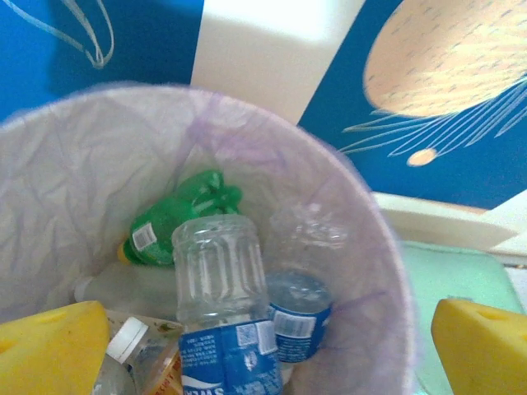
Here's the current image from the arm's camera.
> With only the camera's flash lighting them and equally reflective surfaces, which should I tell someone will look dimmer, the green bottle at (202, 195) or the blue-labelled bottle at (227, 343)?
The green bottle
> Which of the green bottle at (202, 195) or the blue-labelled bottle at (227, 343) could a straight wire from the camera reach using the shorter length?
The blue-labelled bottle
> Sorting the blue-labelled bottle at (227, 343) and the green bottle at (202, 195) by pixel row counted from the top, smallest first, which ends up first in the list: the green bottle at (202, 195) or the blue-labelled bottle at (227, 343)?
The green bottle
